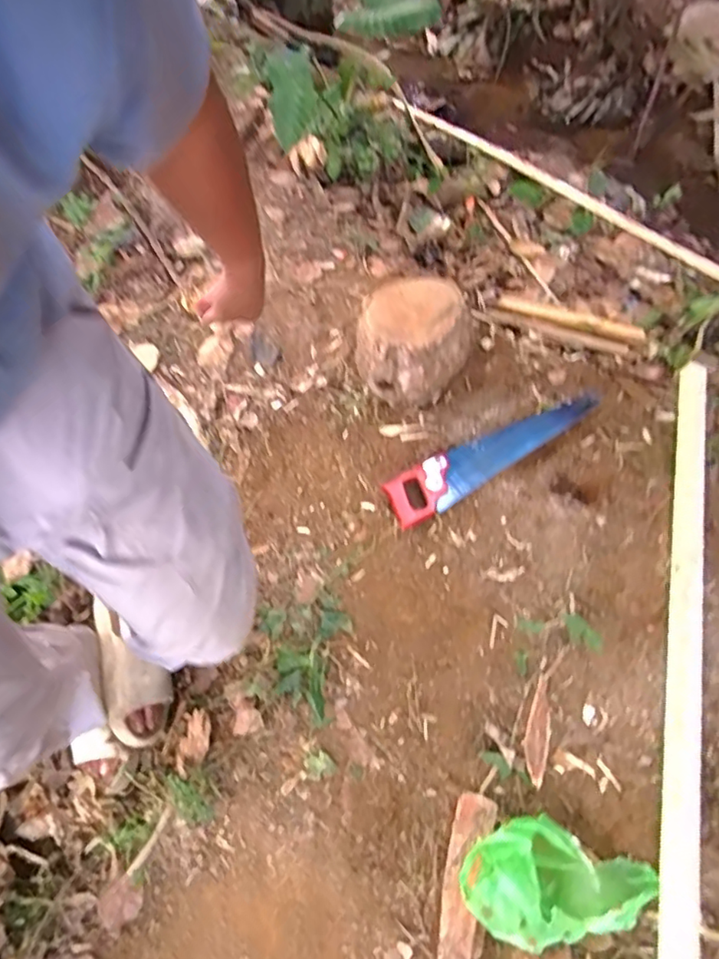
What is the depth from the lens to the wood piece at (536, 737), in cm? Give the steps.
Opposite edges: (542, 673), (534, 787)
Real size across the line of sight ~ 17.5 cm
Size in pixels = sqrt((542 - 534)**2 + (787 - 673)**2) = 114 px
Focal length ~ 560 px
Depth = focal length * real size / size in pixels = 560 * 17.5 / 114 = 86.0 cm
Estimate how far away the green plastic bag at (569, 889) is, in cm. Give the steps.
Opposite edges: (459, 884), (658, 884)
Real size across the line of sight ~ 28.0 cm
Size in pixels = 658 - 459 = 199 px
Depth = focal length * real size / size in pixels = 560 * 28.0 / 199 = 78.8 cm
